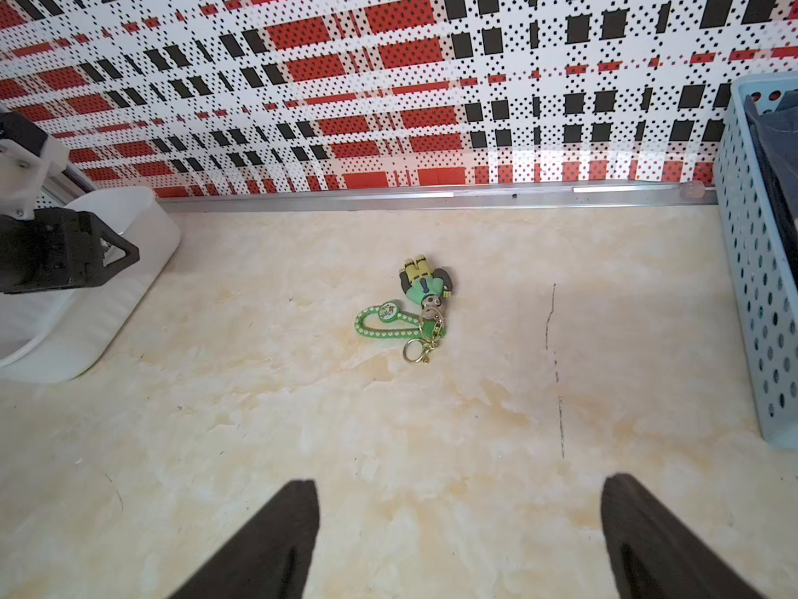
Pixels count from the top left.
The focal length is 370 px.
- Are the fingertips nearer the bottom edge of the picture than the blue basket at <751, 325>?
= yes
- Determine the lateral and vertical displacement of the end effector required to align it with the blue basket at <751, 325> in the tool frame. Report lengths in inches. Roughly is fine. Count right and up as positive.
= +9, -2
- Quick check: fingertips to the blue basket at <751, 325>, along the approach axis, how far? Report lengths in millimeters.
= 178
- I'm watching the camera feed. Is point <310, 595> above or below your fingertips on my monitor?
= below
